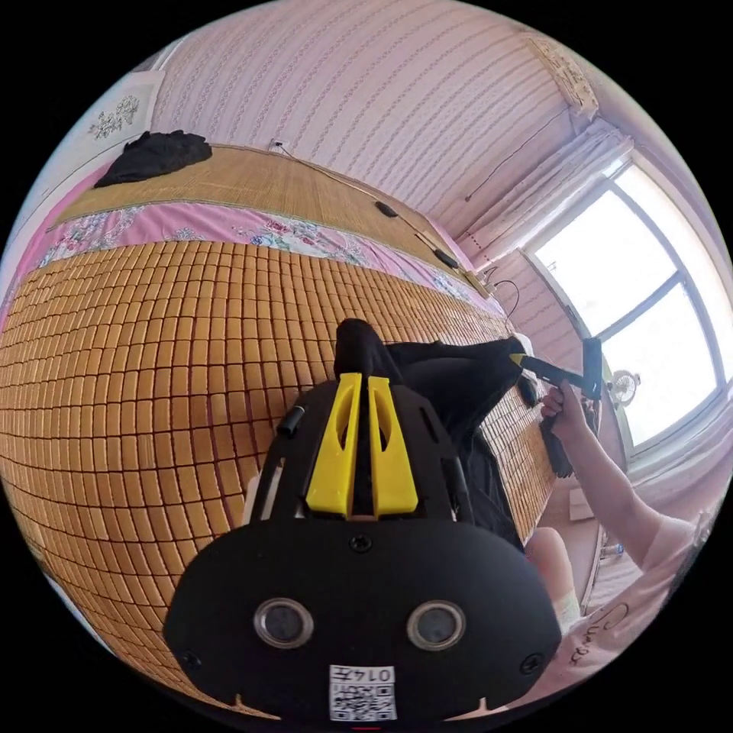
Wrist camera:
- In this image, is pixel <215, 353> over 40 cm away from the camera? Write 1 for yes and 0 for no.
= 0
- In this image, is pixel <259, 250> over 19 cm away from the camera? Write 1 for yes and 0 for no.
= 1
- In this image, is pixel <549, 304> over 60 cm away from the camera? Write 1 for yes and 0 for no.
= 1
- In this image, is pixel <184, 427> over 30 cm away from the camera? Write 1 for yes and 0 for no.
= 0
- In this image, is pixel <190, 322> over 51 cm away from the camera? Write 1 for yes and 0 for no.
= 0
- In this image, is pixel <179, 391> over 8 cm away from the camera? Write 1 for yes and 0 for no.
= 1
